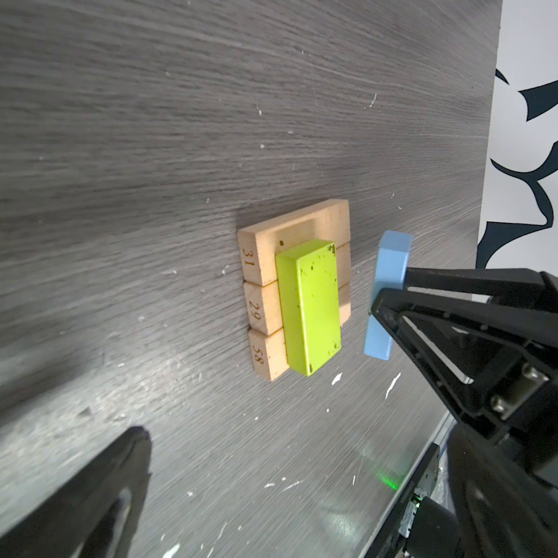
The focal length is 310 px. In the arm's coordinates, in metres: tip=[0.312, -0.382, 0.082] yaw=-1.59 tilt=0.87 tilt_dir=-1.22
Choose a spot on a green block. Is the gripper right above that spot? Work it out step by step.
Green block: pixel (308, 307)
Going straight down, the gripper lands at: (180, 370)
Error right in the picture ≈ 0.051 m
Error up in the picture ≈ 0.021 m
Picture right, in the arm's axes = (cos(yaw), sin(yaw)) = (cos(-1.59), sin(-1.59)) = (-0.019, -1.000)
Picture up, in the arm's axes = (-sin(yaw), cos(yaw)) = (1.000, -0.019)
Move = error right × picture right + error up × picture up = 0.051 × (-0.019, -1.000) + 0.021 × (1.000, -0.019) = (0.020, -0.051) m
New position = tip + move = (0.312, -0.382) + (0.020, -0.051) = (0.332, -0.433) m
Distance to move = √(0.020² + (-0.051)²) = 0.055 m
Lined up (within 0.02 m)? 0.055 ≥ 0.02, so no
